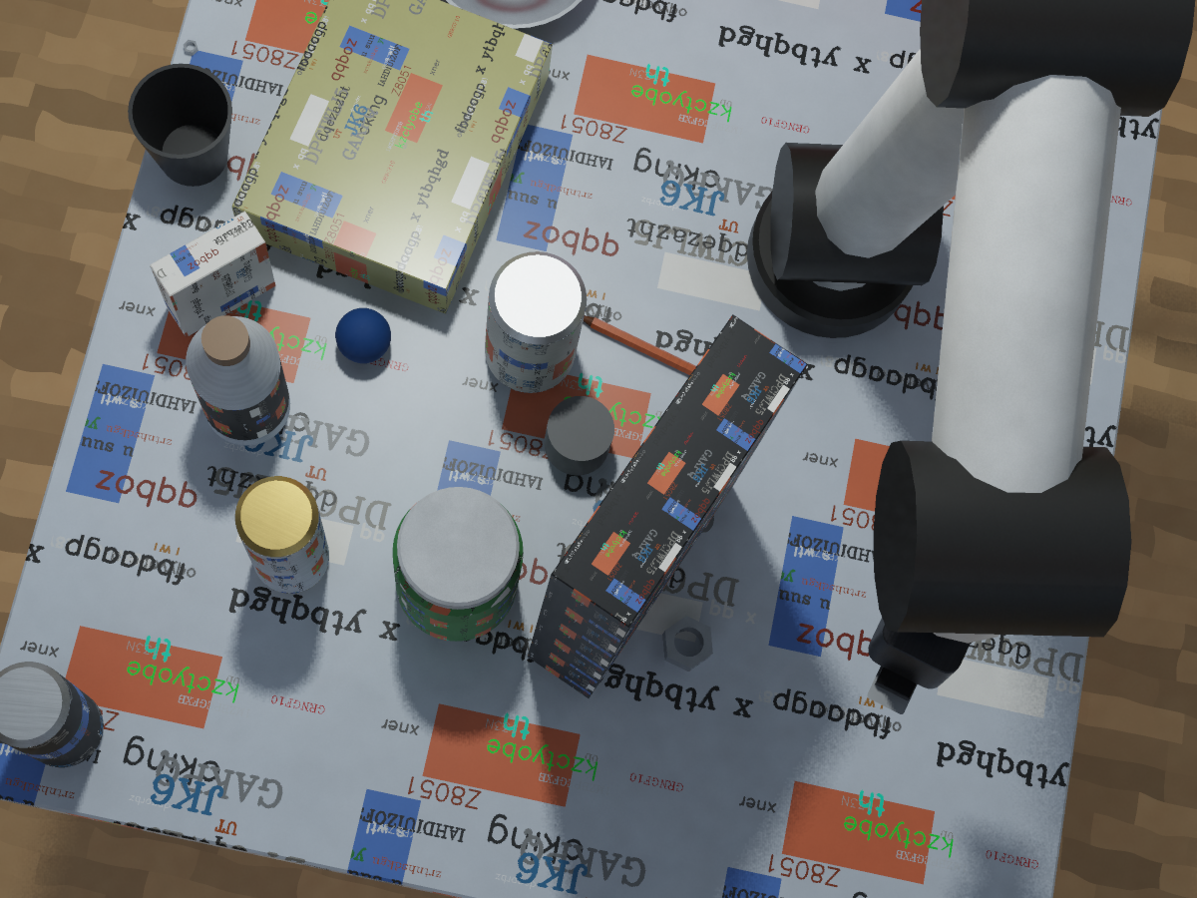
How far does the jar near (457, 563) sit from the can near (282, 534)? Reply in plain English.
Roughly 0.11 metres.

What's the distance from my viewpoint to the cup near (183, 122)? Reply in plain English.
Roughly 1.44 metres.

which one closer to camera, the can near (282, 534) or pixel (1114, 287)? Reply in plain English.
Going with the can near (282, 534).

